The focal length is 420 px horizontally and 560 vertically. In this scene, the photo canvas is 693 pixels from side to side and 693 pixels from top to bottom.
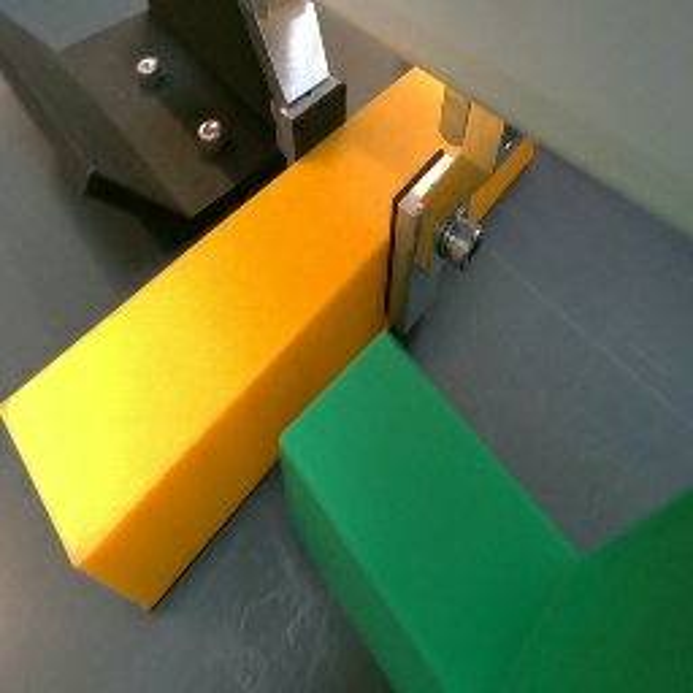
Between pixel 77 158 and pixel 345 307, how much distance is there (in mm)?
91

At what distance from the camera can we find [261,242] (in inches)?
4.48

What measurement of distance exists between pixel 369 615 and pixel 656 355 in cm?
13.0

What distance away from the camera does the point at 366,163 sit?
0.420 ft

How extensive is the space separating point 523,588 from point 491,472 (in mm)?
16

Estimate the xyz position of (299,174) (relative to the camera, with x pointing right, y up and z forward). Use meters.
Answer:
(-0.012, 0.038, 0.126)

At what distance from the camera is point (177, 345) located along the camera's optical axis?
99mm

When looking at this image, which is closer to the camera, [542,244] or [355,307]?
[355,307]

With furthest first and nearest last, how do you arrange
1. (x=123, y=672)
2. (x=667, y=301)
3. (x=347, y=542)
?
1. (x=667, y=301)
2. (x=123, y=672)
3. (x=347, y=542)

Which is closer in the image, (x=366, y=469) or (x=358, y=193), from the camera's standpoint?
(x=366, y=469)

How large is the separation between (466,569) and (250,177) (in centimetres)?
14.2

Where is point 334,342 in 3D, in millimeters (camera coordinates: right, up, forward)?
(-1, 1, 116)

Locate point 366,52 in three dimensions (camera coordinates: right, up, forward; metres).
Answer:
(0.015, 0.120, 0.228)

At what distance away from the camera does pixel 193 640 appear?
10.8cm

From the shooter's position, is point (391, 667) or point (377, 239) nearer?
point (391, 667)

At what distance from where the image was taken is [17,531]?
0.387 feet

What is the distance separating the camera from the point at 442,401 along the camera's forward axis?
87 mm

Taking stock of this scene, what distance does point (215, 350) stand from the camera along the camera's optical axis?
0.323 ft

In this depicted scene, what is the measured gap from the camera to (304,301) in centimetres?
10.5

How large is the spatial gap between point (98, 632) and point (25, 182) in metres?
0.15

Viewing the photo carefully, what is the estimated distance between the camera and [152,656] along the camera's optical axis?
10.6 cm

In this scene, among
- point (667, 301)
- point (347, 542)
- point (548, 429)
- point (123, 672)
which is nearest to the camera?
point (347, 542)

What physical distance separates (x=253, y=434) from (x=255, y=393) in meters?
0.01
